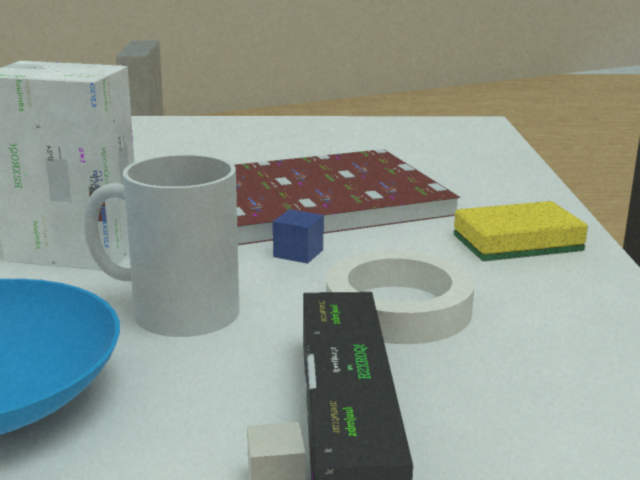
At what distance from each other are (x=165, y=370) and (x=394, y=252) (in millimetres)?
212

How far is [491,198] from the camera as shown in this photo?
877mm

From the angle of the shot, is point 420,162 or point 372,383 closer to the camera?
point 372,383

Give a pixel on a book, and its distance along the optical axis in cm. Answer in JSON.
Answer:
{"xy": [337, 193], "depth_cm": 83.1}

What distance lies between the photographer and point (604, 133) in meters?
3.954

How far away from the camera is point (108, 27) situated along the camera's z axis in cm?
387.1

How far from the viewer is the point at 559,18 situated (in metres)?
5.029

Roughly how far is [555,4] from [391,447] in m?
4.953

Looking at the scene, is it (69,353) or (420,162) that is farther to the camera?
(420,162)

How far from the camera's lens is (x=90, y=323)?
0.569 m

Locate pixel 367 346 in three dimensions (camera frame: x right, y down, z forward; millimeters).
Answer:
(28, 62, 514)

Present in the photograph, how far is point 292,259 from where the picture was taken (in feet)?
2.387

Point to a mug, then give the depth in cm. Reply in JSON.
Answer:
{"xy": [176, 242], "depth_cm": 57.9}

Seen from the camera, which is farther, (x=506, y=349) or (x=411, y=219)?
(x=411, y=219)

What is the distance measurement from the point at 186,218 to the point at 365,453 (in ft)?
0.729

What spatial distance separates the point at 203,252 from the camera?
58.6 centimetres

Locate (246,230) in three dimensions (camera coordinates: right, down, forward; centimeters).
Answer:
(-6.3, -0.8, 75.7)

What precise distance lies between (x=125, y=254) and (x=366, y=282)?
0.677ft

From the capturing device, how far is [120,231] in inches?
28.21
